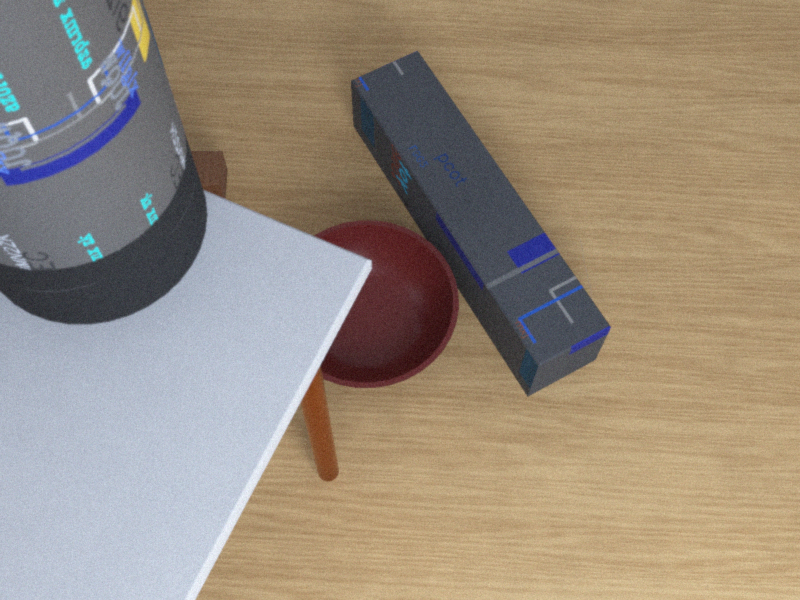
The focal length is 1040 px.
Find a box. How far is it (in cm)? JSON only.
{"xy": [477, 224], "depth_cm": 53.9}
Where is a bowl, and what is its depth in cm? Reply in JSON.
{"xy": [391, 307], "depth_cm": 56.5}
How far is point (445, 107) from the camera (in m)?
0.570
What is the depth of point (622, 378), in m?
0.553
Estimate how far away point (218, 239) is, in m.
0.349
